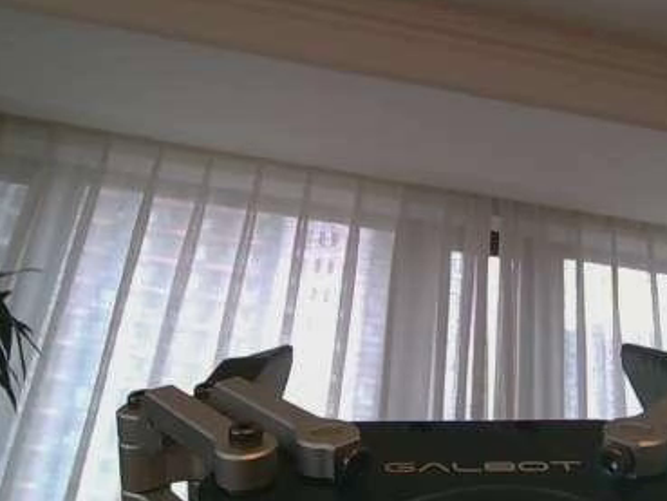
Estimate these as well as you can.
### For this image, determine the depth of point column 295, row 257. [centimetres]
269.4 centimetres

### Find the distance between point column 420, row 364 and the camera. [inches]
103.1 inches

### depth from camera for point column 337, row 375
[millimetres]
2564 millimetres

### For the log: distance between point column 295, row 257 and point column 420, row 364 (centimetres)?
60.3 centimetres

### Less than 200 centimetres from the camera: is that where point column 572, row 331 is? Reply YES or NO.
NO

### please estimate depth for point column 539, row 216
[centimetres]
288.9 centimetres

